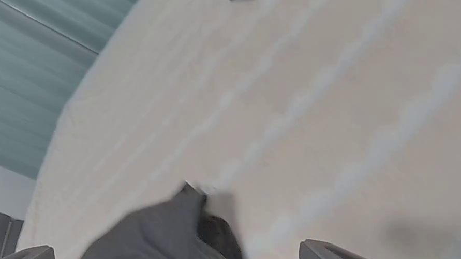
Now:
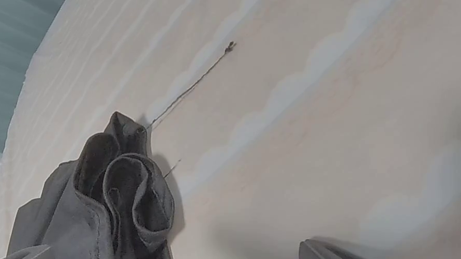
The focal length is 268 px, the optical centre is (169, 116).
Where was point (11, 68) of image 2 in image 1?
[45, 107]
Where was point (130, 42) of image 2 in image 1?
[110, 191]
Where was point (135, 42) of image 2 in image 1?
[113, 194]
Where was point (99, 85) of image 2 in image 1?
[92, 209]
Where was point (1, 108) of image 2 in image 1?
[34, 141]
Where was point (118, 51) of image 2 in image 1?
[104, 190]
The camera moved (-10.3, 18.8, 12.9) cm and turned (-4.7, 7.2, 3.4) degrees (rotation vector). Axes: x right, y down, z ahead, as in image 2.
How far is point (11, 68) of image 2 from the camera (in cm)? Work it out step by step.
Match in image 1: (45, 107)
Lens distortion: too large to triangulate
Depth by eye ~ 178.0 cm
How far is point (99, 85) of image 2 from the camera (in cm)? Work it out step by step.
Match in image 1: (92, 209)
Lens distortion: too large to triangulate
Depth by eye ~ 34.3 cm
